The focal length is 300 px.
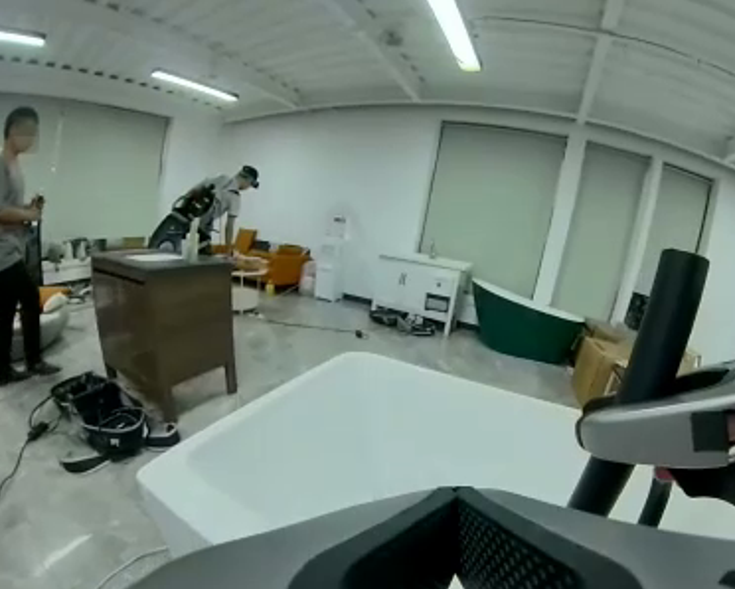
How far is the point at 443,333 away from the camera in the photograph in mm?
3177

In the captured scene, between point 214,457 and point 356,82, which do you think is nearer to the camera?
point 214,457

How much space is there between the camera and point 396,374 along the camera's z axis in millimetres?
945

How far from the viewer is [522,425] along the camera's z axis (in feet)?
2.48

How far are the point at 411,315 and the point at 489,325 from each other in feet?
2.72

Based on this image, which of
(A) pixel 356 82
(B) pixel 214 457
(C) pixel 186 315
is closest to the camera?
(B) pixel 214 457

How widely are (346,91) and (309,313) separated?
284.2 centimetres

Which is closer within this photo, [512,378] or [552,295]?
[512,378]

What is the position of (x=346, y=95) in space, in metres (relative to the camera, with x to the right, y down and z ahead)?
(-0.367, -2.557, 3.664)

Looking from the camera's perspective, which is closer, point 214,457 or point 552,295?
point 214,457

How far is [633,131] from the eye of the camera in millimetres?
2162

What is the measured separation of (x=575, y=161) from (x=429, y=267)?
2.04 metres

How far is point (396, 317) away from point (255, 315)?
144.2cm

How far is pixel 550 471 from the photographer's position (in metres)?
0.69

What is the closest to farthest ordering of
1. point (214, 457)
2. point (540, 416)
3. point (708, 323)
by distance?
point (214, 457), point (540, 416), point (708, 323)

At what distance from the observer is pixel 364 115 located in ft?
12.42

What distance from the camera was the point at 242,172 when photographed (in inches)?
113.37

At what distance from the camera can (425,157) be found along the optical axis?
11.434 feet

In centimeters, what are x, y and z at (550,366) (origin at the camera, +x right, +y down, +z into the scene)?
(179.4, 69.5, 251.7)

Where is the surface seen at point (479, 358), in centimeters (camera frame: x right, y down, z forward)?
(102.2, 59.1, 257.9)

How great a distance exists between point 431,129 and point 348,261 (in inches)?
77.54

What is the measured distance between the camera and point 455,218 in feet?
11.29

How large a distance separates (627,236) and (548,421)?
311.0 cm
